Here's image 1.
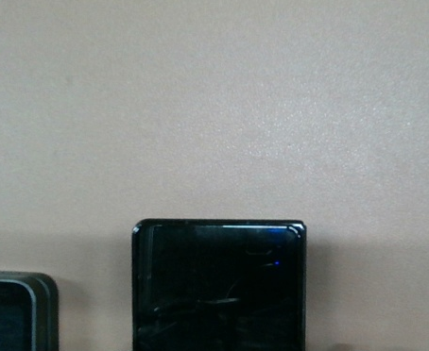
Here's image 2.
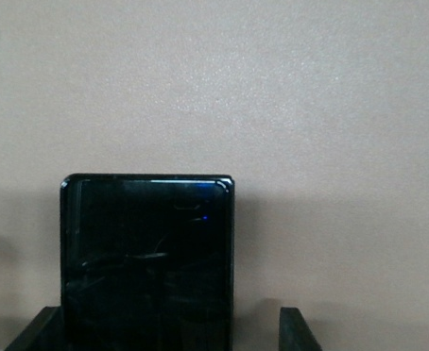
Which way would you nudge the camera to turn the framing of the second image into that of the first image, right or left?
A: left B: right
A
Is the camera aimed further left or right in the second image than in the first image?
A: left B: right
B
